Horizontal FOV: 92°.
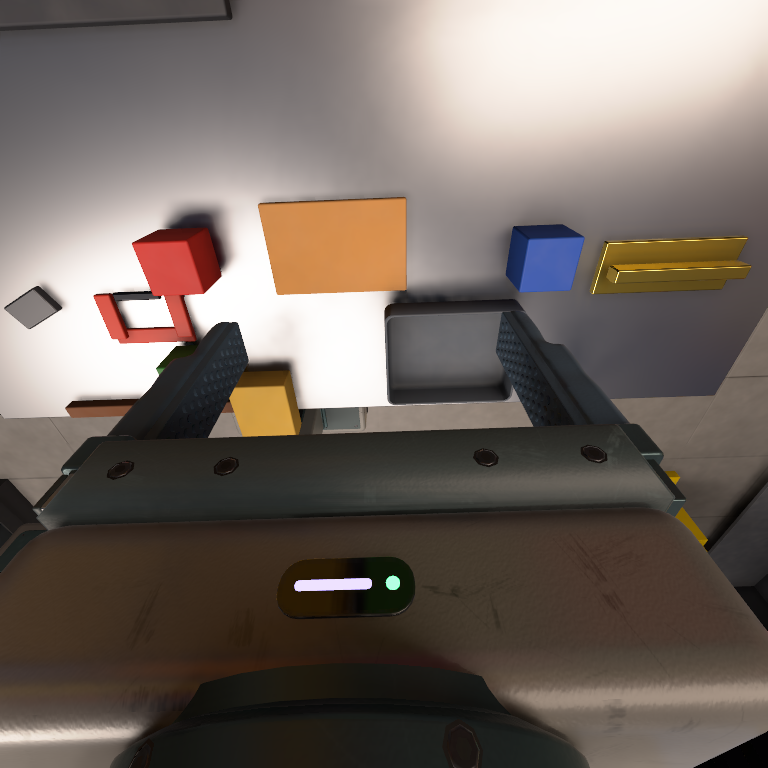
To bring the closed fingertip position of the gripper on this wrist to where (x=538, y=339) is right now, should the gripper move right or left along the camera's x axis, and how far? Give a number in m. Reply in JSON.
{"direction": "right", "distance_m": 0.062}

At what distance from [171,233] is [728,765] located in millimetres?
1834

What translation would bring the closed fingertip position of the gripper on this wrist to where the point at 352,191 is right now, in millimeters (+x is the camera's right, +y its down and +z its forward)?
(-24, -160, 186)

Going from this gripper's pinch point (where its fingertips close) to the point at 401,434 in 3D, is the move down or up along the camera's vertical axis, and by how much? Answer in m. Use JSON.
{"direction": "down", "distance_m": 0.031}

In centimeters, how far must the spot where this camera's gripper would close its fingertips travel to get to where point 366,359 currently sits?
29.4

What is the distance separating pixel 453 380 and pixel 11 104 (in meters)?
0.487

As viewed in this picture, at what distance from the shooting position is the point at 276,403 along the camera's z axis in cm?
45.0

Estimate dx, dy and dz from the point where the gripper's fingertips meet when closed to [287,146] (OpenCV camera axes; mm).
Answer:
(-79, -189, 165)

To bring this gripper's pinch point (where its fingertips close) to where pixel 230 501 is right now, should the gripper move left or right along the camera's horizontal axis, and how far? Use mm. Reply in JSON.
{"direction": "left", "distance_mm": 21}

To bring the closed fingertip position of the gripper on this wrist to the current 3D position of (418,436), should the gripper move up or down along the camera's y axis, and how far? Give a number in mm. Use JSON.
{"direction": "down", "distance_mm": 32}

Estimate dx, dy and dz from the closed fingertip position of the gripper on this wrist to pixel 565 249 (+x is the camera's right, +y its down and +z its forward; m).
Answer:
(0.168, -0.100, 0.169)

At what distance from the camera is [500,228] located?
368 mm

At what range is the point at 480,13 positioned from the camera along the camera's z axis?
0.279 meters

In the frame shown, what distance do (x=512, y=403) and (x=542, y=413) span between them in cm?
145.8

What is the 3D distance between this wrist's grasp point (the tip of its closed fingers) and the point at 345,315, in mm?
268

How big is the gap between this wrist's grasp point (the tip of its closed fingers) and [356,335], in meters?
0.278

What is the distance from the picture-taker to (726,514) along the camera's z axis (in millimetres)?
1937

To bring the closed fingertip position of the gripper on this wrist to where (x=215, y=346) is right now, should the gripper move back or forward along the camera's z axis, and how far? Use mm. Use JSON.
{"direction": "back", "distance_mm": 23}

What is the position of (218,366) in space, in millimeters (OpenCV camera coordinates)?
(-61, -6, 137)

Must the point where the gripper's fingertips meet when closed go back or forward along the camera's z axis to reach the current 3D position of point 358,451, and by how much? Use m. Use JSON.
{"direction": "back", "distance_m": 0.088}
